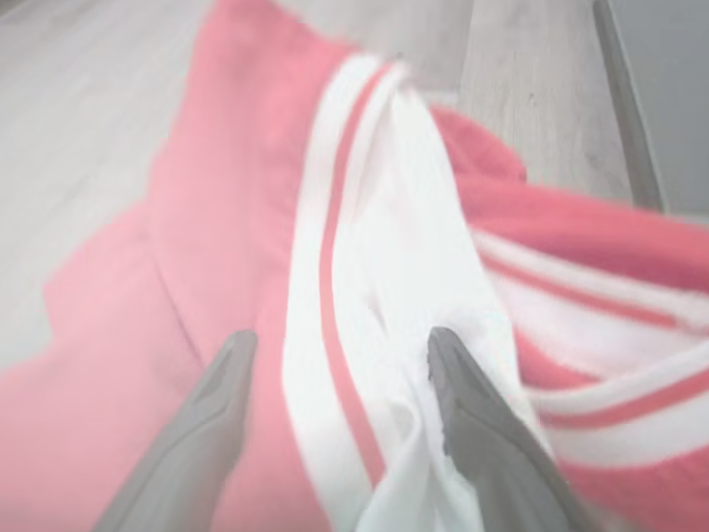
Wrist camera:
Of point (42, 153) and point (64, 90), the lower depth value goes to point (42, 153).
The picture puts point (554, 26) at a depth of 1.12 metres.
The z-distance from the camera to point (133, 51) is 1.20 metres.
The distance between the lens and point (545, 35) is 1.09 metres.
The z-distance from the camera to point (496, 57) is 1.04 metres.
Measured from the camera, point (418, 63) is 1.03 metres away.
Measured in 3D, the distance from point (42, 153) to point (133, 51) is 0.44 metres.
